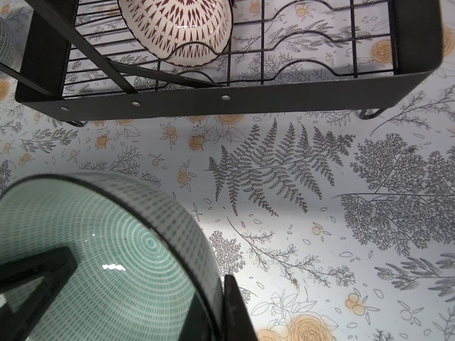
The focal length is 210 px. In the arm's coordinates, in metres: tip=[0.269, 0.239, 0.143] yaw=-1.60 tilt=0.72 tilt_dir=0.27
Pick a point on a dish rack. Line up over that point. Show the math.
Dish rack: pixel (268, 97)
Going straight down, the gripper lands at: (245, 249)
Gap right in the image ≈ 0.029 m
Gap up in the image ≈ 0.129 m
Image right, in the arm's axes = (cos(yaw), sin(yaw)) = (cos(-1.60), sin(-1.60)) = (-0.029, -1.000)
Image up, in the arm's axes = (-sin(yaw), cos(yaw)) = (1.000, -0.029)
Move = gap right × image right + gap up × image up = 0.029 × (-0.029, -1.000) + 0.129 × (1.000, -0.029) = (0.128, -0.033) m
Goal = tip + move = (0.269, 0.239) + (0.128, -0.033) = (0.397, 0.206) m
Length of the move = √(0.128² + (-0.033)²) = 0.132 m
Already lined up (within 0.02 m)? 0.132 ≥ 0.02, so no
